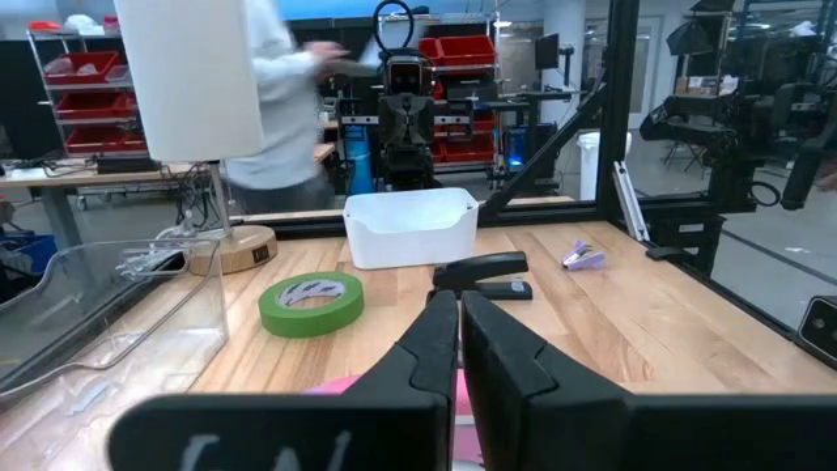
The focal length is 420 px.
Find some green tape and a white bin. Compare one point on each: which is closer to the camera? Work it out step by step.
Green tape: pixel (285, 321), depth ≈ 45.1 cm
White bin: pixel (394, 217), depth ≈ 70.8 cm
Comparison: 45.1 < 70.8
Closer to the camera: green tape
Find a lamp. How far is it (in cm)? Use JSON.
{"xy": [185, 34], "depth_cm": 52.1}
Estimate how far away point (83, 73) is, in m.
4.249
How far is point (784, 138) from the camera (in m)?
0.728
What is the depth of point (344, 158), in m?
2.582
